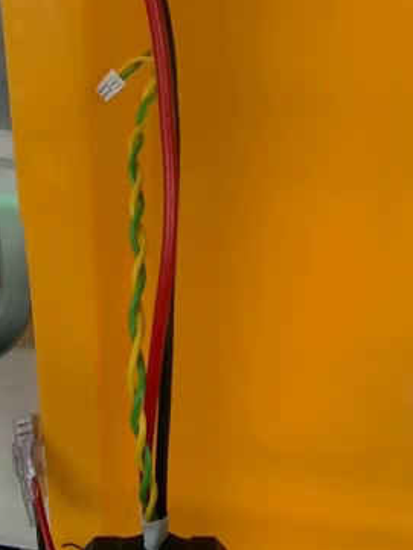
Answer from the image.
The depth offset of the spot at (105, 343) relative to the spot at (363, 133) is -3 centimeters.
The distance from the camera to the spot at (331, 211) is 19 centimeters.
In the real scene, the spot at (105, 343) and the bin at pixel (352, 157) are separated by 9 centimeters, point to point.
